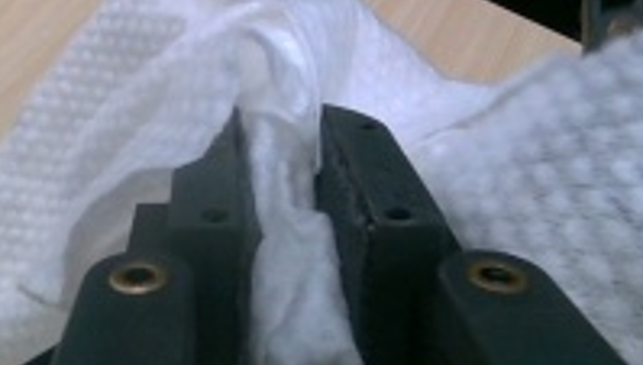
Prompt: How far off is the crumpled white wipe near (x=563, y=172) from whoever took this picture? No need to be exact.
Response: About 10 centimeters

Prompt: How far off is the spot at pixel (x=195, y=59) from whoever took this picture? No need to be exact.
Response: About 11 centimeters

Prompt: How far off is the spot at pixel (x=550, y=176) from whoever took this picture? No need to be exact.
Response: About 10 centimeters

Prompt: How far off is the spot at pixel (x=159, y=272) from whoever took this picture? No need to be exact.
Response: About 7 centimeters

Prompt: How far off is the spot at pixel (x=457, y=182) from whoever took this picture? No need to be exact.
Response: About 10 centimeters

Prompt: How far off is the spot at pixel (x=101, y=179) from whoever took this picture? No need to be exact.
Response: About 11 centimeters

